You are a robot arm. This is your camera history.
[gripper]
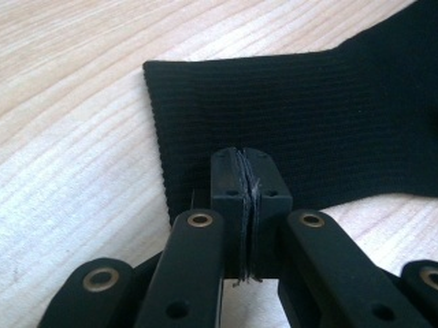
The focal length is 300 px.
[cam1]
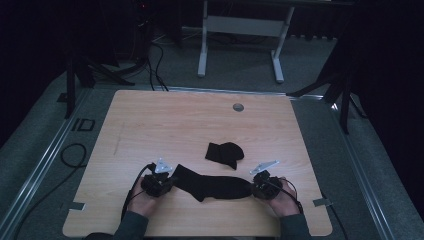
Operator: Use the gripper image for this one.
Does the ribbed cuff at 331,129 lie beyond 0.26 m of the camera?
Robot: No
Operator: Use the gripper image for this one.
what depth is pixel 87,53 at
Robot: 0.132 m
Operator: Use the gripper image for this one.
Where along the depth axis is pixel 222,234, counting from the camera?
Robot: 0.066 m
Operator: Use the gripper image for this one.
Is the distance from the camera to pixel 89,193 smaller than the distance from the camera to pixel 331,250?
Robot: No
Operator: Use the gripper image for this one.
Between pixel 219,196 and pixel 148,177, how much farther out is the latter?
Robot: 0.038 m
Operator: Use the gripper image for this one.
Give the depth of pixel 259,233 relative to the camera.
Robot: 0.077 m
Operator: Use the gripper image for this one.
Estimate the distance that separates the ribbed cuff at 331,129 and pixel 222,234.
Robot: 0.085 m
